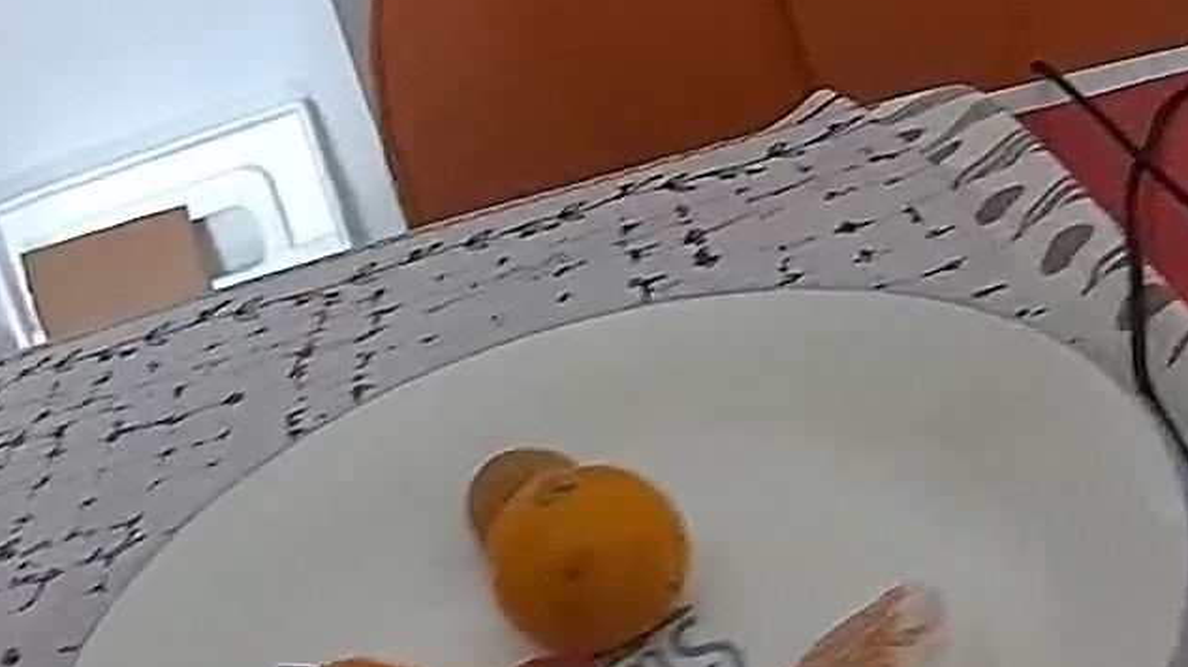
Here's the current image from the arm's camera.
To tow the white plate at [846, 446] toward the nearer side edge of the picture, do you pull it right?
yes
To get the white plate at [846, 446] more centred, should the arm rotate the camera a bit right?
yes
